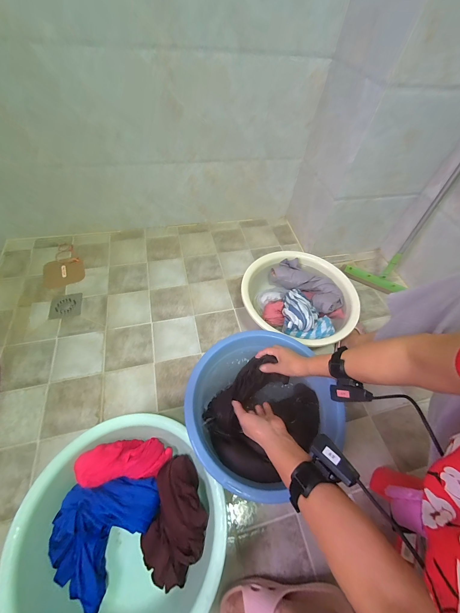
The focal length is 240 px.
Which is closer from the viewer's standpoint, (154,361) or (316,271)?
(154,361)

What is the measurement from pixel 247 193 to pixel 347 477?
3.503 feet

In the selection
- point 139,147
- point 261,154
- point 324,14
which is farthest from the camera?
point 261,154

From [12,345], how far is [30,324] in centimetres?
8.1

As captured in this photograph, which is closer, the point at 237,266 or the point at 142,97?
the point at 142,97

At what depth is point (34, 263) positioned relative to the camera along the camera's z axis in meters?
0.999

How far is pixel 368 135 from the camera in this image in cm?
69.2

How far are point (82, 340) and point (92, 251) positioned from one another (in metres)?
0.423

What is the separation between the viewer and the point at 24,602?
40.7 centimetres

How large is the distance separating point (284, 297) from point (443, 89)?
681 millimetres

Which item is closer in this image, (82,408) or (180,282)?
(82,408)

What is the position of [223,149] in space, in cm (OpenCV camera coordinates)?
(-2.6, -59.9, 90.7)

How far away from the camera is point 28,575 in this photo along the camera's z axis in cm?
42.7

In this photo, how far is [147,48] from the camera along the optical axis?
66.7cm

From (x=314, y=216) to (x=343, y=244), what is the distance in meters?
0.233

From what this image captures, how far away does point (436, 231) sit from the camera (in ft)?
2.777

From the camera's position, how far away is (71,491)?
1.649 ft

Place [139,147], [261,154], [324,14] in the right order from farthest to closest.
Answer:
[261,154] → [139,147] → [324,14]

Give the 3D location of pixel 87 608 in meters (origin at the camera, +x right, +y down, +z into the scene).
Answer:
(-0.265, 0.564, 0.444)

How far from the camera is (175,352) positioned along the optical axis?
790 mm

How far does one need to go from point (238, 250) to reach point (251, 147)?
39.6 cm

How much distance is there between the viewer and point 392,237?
1.042 metres

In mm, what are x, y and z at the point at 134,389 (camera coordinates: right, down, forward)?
(-284, 249, 709)
